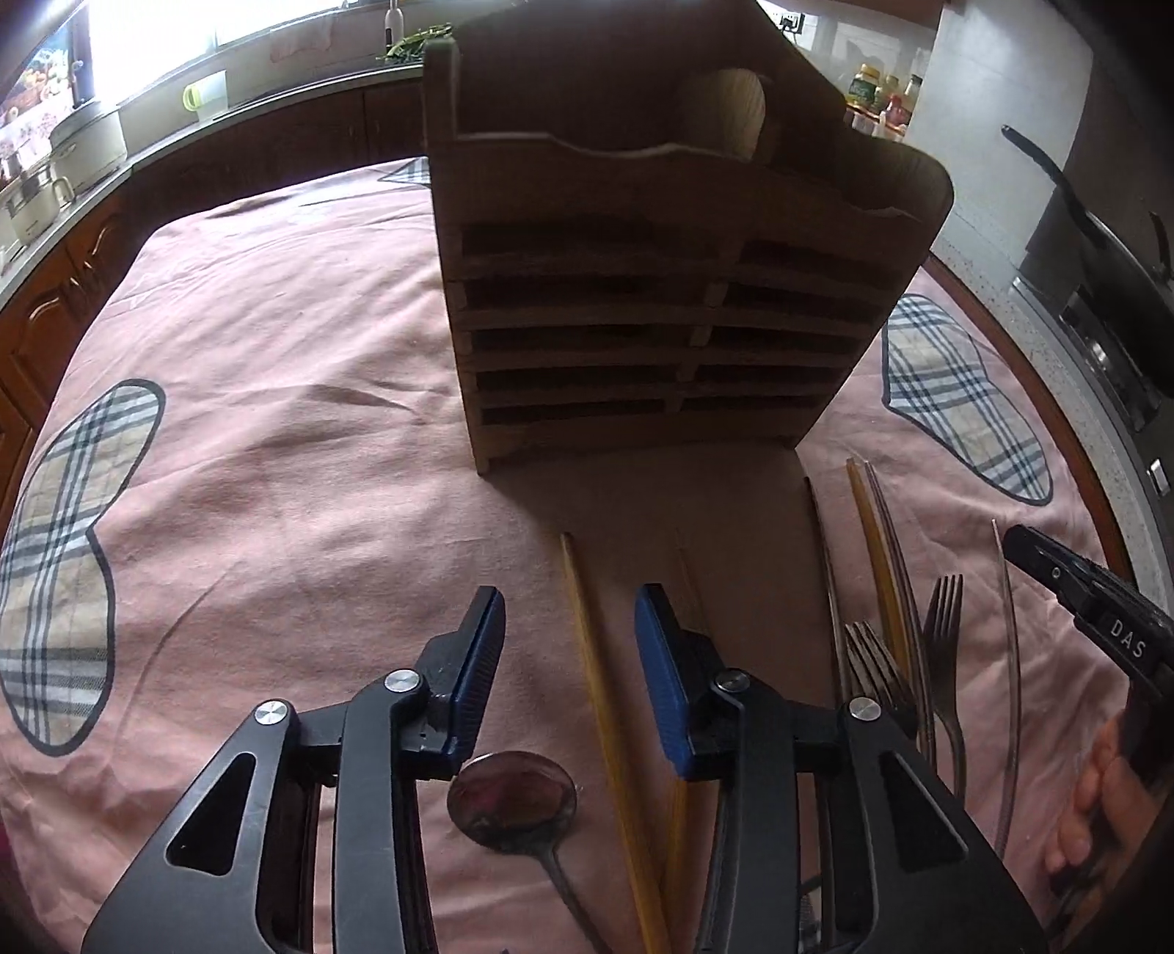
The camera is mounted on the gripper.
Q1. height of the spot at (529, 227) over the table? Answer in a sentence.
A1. Relative to the table, the height of the spot at (529, 227) is 9 cm.

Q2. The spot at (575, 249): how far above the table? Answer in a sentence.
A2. Relative to the table, the height of the spot at (575, 249) is 8 cm.

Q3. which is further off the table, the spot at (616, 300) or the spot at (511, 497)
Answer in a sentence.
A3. Of the spot at (616, 300) and the spot at (511, 497), the spot at (616, 300) is higher.

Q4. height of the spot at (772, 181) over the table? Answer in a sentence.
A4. The spot at (772, 181) is 11 cm above the table.

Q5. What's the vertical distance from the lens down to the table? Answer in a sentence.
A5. The lens's height over the table is 13 cm.

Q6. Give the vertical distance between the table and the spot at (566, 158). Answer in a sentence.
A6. Measured up from the table, the spot at (566, 158) is at 11 cm.

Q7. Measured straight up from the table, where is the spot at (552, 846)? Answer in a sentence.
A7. Relative to the table, the height of the spot at (552, 846) is 0 cm.

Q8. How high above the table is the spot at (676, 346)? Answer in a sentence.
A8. Measured up from the table, the spot at (676, 346) is at 5 cm.

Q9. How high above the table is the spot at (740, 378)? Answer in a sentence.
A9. Relative to the table, the height of the spot at (740, 378) is 4 cm.

